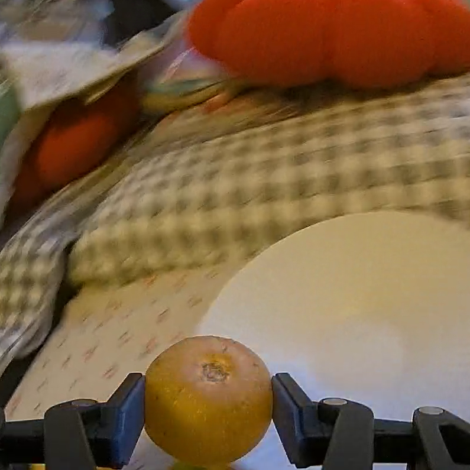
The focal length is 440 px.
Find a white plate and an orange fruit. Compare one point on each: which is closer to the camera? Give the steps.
White plate: pixel (390, 310), depth ~ 28.6 cm
Orange fruit: pixel (206, 388), depth ~ 13.3 cm
Depths: 13.3 < 28.6
Closer to the camera: orange fruit
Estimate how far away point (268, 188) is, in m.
0.389
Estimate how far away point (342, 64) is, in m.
0.382
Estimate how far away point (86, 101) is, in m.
0.568
